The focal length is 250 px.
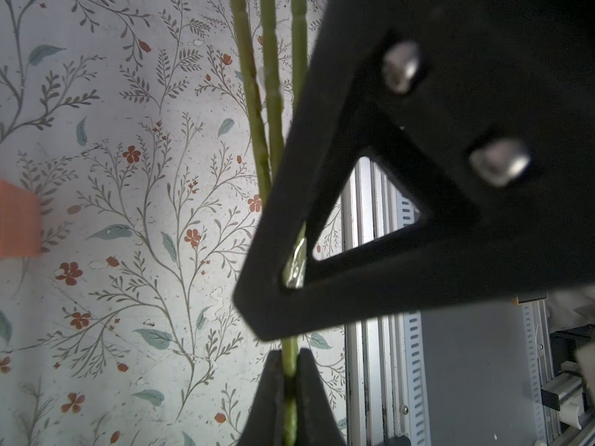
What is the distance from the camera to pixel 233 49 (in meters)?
0.275

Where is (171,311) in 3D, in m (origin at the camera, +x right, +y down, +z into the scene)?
(-0.113, 0.074, 0.224)

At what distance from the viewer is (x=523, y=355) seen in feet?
1.688

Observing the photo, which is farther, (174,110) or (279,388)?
(174,110)

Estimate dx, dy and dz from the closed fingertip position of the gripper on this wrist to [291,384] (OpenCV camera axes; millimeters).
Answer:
(-2, -3, -18)

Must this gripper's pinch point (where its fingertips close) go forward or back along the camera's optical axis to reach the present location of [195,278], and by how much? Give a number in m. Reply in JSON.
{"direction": "forward", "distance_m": 0.140}

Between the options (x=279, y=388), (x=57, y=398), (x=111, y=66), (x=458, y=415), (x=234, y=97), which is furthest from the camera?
(x=458, y=415)

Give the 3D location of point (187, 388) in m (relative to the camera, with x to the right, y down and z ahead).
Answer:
(-0.099, 0.139, 0.225)

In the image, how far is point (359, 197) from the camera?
13.23 inches

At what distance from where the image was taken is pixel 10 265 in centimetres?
18.0

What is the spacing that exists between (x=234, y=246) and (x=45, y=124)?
0.577ft

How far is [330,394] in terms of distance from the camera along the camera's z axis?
0.960ft

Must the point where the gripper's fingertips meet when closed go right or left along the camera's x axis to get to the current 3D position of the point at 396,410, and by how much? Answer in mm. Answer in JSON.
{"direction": "right", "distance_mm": 133}

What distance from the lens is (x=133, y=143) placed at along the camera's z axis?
0.729 feet

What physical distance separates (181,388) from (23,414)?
104 mm

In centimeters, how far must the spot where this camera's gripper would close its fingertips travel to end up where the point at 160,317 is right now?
17.6

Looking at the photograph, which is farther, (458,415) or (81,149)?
(458,415)

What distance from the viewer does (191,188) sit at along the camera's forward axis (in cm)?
24.1

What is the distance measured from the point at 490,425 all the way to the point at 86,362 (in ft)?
1.977

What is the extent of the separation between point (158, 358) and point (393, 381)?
292 mm

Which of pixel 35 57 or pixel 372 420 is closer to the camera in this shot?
pixel 35 57

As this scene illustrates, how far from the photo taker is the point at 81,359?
0.195m

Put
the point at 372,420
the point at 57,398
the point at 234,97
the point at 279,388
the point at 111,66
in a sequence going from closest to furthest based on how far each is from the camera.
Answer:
1. the point at 279,388
2. the point at 57,398
3. the point at 111,66
4. the point at 234,97
5. the point at 372,420

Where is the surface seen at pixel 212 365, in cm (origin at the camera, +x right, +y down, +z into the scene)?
(-8.0, 12.6, 23.6)

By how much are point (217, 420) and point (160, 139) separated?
0.828ft

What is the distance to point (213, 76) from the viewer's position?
261mm

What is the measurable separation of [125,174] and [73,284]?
3.61 inches
